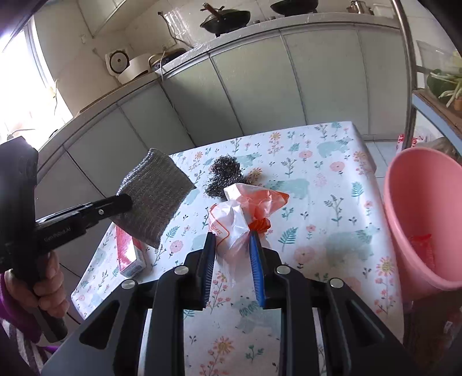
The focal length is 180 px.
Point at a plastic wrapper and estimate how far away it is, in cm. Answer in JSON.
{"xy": [249, 205], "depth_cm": 13.8}
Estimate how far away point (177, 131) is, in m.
1.080
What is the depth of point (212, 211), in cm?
13.8
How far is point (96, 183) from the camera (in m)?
0.587
